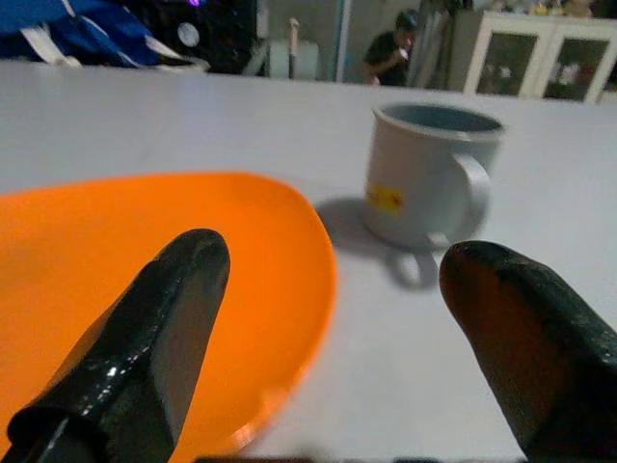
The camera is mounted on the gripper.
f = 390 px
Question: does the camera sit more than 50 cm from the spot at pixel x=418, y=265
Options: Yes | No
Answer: No

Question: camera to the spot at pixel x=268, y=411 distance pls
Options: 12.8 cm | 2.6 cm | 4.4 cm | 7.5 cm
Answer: 12.8 cm

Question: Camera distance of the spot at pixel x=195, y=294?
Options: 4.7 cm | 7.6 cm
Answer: 7.6 cm

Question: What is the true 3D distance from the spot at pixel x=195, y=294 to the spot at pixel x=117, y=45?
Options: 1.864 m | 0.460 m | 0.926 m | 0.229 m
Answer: 0.926 m

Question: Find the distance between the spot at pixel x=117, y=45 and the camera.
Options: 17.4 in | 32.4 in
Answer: 32.4 in

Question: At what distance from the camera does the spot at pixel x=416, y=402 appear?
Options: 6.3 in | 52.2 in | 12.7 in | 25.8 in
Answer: 6.3 in

